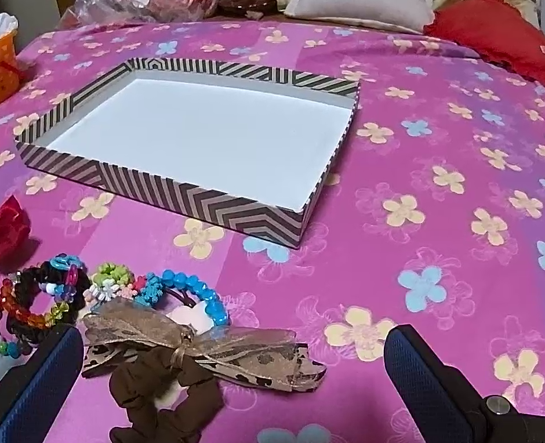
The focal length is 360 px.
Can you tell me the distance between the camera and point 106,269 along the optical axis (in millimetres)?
229

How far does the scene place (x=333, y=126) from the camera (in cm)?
37.0

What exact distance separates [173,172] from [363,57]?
38.6 cm

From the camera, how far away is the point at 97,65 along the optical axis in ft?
1.829

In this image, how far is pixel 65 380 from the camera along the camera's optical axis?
0.084m

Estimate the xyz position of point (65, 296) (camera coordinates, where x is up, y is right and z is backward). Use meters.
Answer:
(-0.050, -0.135, -0.204)

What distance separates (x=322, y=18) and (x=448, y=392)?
3.159 ft

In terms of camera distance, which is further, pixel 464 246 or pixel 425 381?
pixel 464 246

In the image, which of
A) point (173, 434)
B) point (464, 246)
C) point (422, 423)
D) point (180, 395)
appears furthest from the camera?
point (464, 246)

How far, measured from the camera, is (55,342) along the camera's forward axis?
0.086 metres

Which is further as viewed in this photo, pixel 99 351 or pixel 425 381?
pixel 99 351

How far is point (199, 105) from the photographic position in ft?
1.327

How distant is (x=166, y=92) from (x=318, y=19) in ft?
2.000

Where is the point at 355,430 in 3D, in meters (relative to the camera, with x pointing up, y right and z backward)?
(-0.111, 0.048, -0.166)

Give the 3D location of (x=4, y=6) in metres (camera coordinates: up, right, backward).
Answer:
(1.046, -1.219, -1.103)

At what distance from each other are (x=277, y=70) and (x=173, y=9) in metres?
0.623

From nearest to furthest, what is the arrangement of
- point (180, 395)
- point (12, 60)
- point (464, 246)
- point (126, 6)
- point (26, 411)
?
point (26, 411), point (180, 395), point (464, 246), point (12, 60), point (126, 6)

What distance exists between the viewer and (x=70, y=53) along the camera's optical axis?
61.9 centimetres

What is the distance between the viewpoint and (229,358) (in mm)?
166

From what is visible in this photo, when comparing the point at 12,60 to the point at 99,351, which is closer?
the point at 99,351

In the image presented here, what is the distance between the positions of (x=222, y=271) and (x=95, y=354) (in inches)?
4.03

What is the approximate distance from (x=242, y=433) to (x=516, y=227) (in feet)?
0.925

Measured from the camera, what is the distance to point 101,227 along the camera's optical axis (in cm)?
27.1
